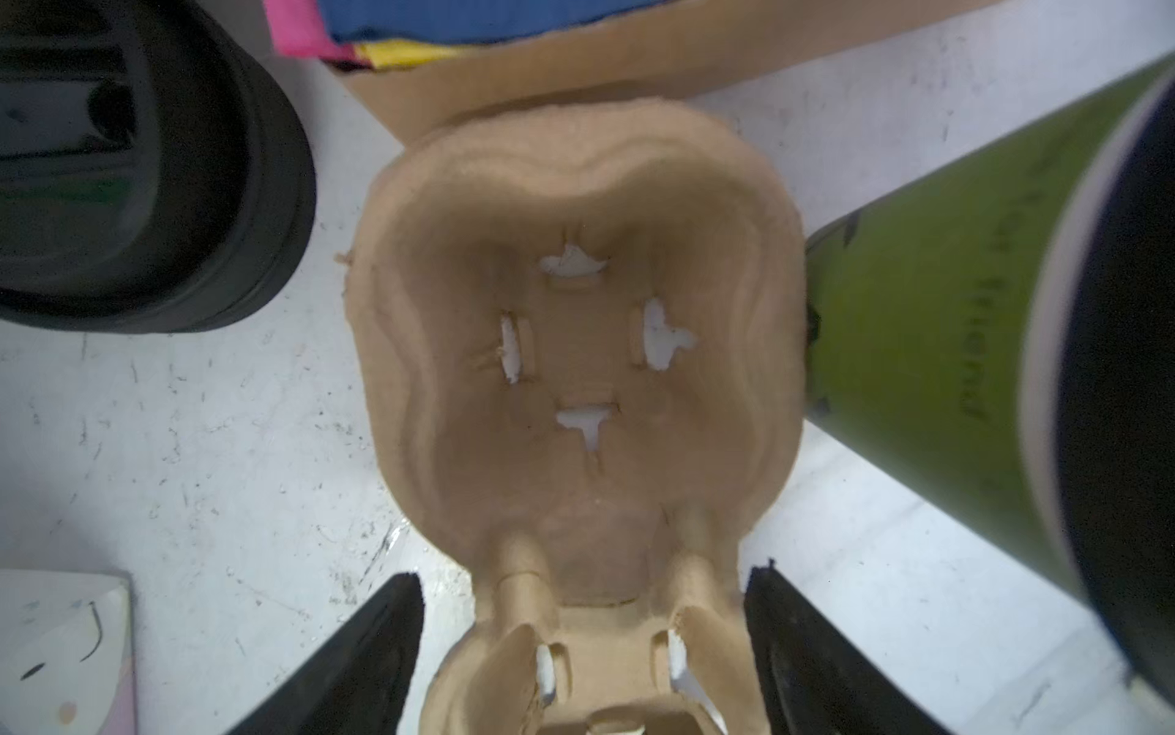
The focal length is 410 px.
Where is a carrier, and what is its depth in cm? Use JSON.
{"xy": [573, 318], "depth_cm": 13.2}
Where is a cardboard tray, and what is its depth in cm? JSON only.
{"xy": [540, 69], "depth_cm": 9.2}
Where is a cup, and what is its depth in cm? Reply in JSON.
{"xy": [923, 331], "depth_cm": 6.5}
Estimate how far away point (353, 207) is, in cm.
13.5
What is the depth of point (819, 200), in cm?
14.1
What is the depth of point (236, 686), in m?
0.15
